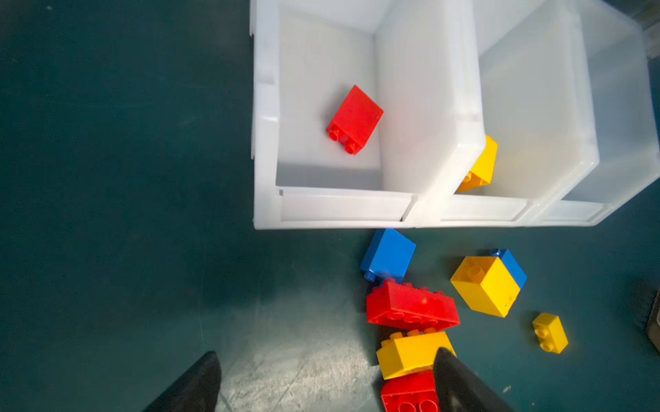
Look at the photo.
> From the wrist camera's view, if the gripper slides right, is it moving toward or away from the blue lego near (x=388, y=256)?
toward
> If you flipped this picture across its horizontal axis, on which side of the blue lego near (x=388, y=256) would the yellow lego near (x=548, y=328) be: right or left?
right
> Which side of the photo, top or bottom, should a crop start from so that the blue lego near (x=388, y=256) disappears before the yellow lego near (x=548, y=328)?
top
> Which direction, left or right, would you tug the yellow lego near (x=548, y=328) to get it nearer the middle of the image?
left
